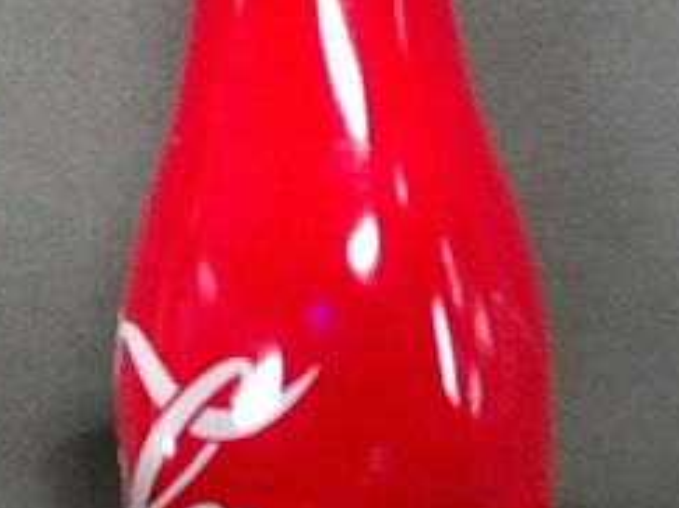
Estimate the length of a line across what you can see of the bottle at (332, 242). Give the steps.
Actual size ~ 4.3 cm
Endpoints: (138, 242), (523, 242)
Size in the image = 523 - 138 = 385 px
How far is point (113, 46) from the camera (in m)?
0.150
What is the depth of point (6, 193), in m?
0.154
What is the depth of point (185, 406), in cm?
11.1
